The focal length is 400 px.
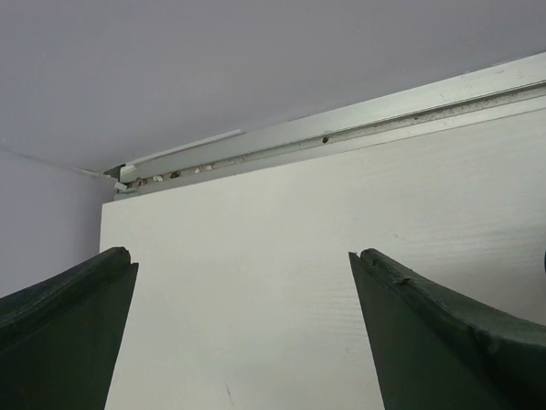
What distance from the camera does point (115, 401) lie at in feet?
1.311

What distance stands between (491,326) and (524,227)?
0.197 meters

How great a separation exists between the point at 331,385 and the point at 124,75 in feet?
0.873

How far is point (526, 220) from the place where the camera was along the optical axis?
24.1cm

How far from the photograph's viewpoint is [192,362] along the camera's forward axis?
35.5cm

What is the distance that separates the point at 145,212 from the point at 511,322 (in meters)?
0.391

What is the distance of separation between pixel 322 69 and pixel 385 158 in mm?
80

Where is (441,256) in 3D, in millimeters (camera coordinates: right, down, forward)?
(110, 34, 262)

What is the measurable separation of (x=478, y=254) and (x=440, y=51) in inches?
5.28

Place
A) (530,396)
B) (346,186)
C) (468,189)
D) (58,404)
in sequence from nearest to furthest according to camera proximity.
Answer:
(530,396)
(58,404)
(468,189)
(346,186)

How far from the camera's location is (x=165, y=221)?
15.97 inches

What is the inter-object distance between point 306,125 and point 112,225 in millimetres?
255

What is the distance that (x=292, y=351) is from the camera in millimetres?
305

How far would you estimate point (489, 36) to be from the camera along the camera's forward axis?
24.9cm

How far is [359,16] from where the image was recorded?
0.228 metres

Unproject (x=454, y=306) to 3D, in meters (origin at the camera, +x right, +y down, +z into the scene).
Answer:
(0.041, 0.023, 0.090)

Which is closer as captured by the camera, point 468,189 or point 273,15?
point 273,15

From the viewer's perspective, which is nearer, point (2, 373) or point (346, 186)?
point (2, 373)

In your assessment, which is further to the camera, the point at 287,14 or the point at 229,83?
the point at 229,83

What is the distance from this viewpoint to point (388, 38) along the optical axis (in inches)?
9.85

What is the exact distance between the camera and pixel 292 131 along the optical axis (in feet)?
1.192

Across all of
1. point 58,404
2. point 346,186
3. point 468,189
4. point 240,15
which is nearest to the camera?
point 58,404

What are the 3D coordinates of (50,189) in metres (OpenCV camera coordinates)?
(-0.250, -0.017, 0.433)
